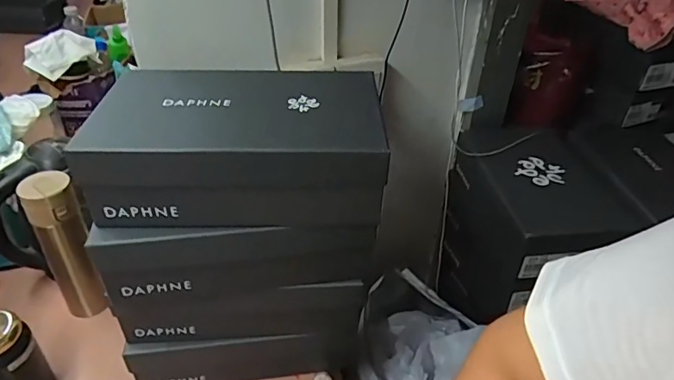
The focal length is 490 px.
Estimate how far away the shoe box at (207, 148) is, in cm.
53.7
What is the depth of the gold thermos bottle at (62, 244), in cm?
71.5
